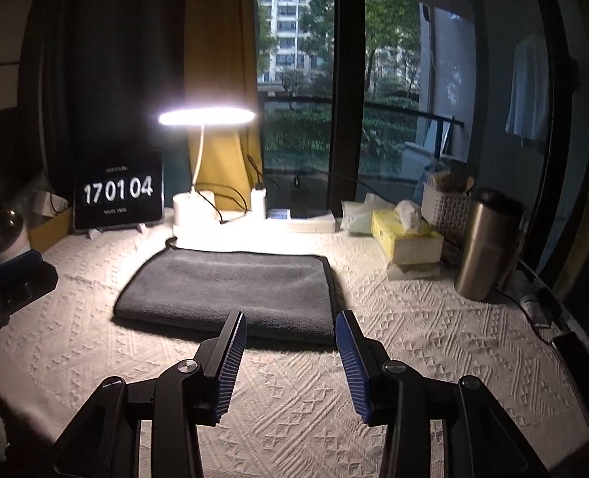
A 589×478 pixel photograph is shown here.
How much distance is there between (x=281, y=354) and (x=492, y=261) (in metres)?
0.31

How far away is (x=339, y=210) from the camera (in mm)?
672

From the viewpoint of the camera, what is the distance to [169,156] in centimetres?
54.8

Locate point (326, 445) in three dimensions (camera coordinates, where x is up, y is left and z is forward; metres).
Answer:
(-0.170, -0.027, 0.167)

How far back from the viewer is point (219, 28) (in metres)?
0.38

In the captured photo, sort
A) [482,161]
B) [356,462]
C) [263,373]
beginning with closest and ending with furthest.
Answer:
[356,462] → [263,373] → [482,161]

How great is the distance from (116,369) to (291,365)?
7.70 inches

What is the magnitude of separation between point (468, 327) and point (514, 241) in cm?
13.9

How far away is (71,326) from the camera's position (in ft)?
0.81

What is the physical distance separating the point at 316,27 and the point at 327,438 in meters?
0.86

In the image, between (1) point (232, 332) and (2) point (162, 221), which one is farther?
(2) point (162, 221)

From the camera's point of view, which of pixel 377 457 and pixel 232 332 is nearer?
pixel 232 332

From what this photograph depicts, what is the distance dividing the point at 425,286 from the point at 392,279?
56 millimetres

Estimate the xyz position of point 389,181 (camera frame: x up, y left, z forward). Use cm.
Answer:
(56.4, -91.9, 238.4)

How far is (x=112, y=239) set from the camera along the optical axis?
1.544 feet

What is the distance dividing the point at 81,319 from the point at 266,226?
1.259ft

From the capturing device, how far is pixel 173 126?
0.51 meters

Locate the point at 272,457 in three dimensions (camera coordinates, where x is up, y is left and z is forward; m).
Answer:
(-0.174, 0.017, 0.156)

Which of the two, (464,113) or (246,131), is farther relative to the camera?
(464,113)

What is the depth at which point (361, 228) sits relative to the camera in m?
0.52

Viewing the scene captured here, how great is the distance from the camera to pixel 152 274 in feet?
1.15

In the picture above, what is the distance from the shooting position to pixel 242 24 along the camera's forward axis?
14.83 inches

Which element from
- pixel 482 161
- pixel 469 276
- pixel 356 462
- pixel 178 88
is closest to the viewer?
pixel 356 462
